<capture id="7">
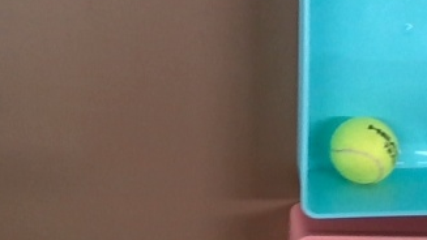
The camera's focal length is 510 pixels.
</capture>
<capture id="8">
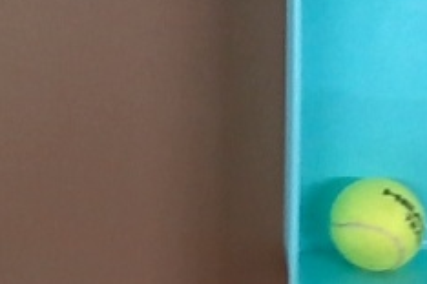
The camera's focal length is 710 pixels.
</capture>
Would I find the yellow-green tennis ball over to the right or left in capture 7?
right
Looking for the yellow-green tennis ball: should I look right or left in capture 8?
right
